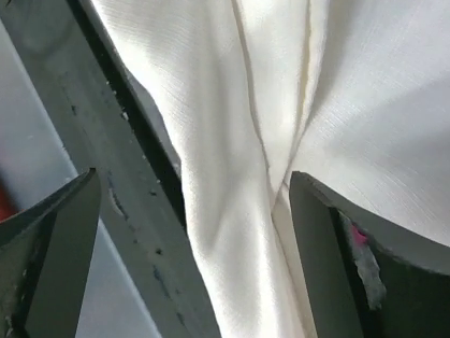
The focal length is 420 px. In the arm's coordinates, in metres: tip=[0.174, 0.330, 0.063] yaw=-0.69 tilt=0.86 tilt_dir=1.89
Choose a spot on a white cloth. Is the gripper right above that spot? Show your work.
White cloth: pixel (358, 44)
Spot straight below the gripper: (281, 132)
Gap right in the picture ≈ 0.029 m
Gap up in the picture ≈ 0.045 m
Picture right, in the arm's axes = (cos(yaw), sin(yaw)) = (cos(-0.69), sin(-0.69)) = (0.771, -0.637)
Picture up, in the arm's axes = (-sin(yaw), cos(yaw)) = (0.637, 0.771)
Move = gap right * picture right + gap up * picture up = 0.029 * (0.771, -0.637) + 0.045 * (0.637, 0.771) = (0.051, 0.016) m
Goal = tip + move = (0.174, 0.330) + (0.051, 0.016) = (0.225, 0.346) m
Distance to move = sqrt(0.051^2 + 0.016^2) = 0.053 m
Lined up (within 0.02 m)? 0.053 >= 0.02, so no
